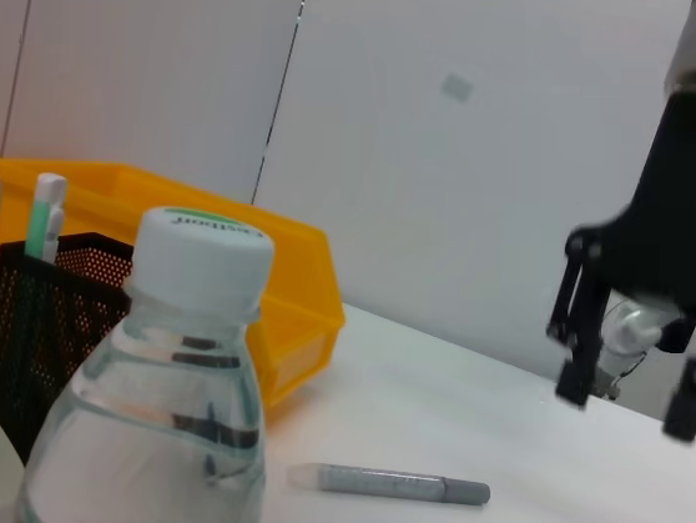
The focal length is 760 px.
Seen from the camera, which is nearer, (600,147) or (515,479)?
(515,479)

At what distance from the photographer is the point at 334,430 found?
0.521m

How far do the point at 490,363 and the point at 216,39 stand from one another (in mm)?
414

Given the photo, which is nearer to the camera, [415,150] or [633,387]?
[415,150]

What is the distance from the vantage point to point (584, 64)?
0.763 meters

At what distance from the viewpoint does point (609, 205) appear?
769 millimetres

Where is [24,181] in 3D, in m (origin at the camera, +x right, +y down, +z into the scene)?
(-0.199, -0.049, 0.467)

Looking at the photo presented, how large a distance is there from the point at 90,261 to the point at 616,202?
54.4 centimetres

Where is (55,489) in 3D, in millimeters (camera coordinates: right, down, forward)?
(-64, 50, 165)

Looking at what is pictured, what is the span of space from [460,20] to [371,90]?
11.7 centimetres

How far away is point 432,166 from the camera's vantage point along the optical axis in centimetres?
81.9

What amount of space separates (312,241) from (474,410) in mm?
208

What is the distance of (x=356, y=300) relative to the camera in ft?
2.827

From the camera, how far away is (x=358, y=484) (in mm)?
446

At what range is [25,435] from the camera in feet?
1.184

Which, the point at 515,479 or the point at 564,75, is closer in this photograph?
the point at 515,479

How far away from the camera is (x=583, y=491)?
1.767ft

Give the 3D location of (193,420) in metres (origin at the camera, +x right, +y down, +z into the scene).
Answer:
(-0.034, 0.035, 0.169)

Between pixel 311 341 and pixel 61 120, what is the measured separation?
246 mm

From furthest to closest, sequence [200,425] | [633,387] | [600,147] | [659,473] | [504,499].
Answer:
[633,387] → [600,147] → [659,473] → [504,499] → [200,425]

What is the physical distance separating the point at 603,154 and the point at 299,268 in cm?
37.6

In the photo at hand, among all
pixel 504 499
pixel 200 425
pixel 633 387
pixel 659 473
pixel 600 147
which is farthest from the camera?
pixel 633 387

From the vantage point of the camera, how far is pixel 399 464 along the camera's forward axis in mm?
497
